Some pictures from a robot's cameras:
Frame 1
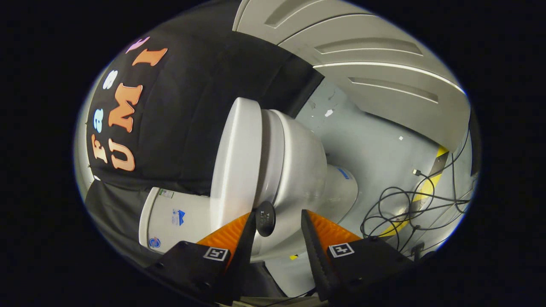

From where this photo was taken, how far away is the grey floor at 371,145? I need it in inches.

Maybe 15.6in.

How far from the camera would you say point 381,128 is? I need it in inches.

Somewhere near 14.5in.

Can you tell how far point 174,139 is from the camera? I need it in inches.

It's 29.4in away.

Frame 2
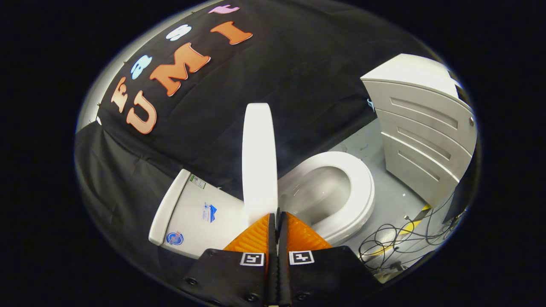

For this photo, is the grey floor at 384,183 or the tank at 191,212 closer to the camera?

Looks like the tank.

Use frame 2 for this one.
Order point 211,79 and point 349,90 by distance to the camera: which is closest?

Point 211,79 sits closer.

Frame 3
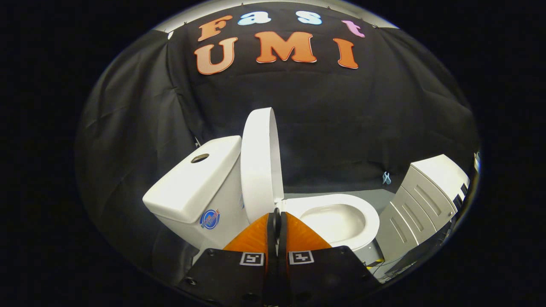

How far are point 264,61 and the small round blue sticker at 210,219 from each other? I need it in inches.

Straight line: 37.7in.

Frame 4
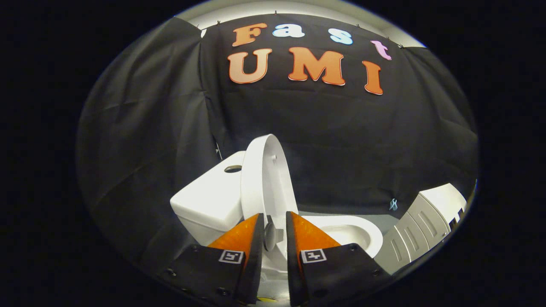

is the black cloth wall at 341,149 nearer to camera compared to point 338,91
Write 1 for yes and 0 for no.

0

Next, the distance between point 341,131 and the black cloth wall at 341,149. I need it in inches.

5.9in or so.

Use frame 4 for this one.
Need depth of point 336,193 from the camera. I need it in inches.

Around 44.2in.

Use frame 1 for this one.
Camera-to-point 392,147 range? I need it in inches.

Roughly 12.9in from the viewpoint.

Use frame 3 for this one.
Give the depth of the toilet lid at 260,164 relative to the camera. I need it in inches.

About 5.5in from the camera.

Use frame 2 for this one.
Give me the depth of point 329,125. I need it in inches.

Maybe 40.8in.

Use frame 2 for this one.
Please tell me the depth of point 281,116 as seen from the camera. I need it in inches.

36.3in, roughly.

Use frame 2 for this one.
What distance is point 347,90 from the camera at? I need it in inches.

33.3in.

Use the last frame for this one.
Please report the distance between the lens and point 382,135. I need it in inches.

Close to 32.6in.

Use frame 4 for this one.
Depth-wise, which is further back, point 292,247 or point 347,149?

The more distant is point 347,149.

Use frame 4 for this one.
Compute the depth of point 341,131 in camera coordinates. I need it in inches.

34.8in or so.

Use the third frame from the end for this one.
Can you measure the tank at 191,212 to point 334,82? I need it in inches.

Close to 45.9in.

